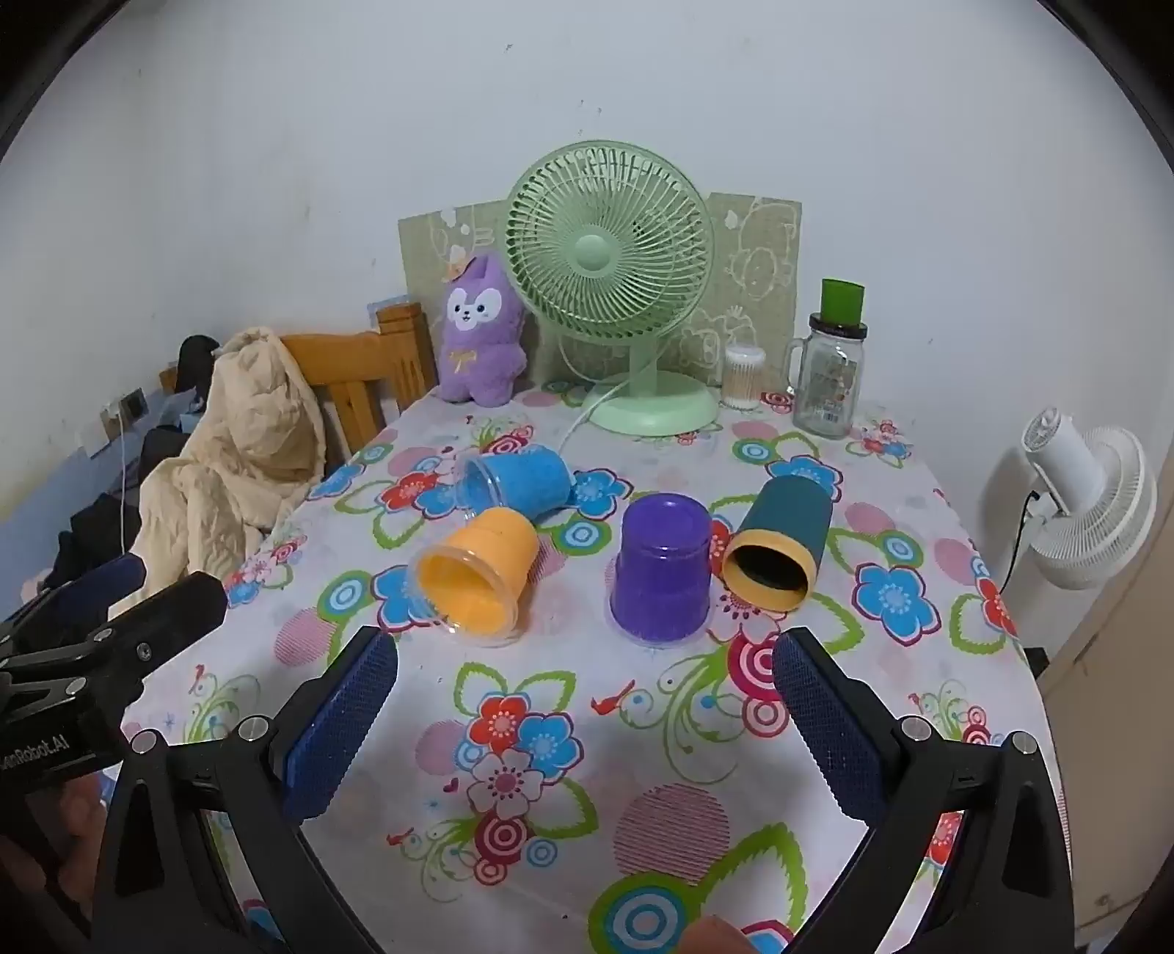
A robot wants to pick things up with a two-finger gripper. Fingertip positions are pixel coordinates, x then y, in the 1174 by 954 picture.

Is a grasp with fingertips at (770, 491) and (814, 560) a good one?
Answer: No

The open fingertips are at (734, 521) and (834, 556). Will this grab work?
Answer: Yes

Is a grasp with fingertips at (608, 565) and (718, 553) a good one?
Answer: Yes

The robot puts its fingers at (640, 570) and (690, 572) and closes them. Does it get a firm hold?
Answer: No

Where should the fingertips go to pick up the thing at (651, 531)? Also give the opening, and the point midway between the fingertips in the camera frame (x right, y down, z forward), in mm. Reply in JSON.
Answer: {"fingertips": [[603, 557], [726, 564]], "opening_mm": 77, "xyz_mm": [50, 36, 273]}

